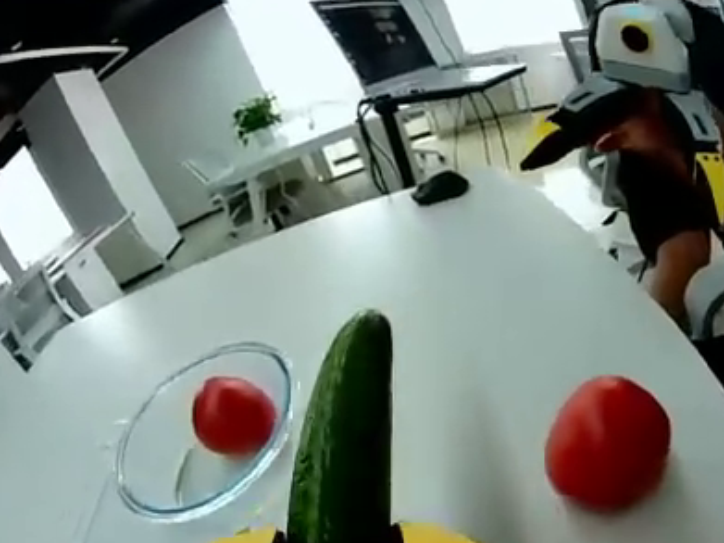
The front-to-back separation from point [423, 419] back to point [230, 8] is 331 cm.
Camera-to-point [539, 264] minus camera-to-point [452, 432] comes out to 14 cm.
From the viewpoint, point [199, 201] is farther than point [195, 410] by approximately 436 cm.
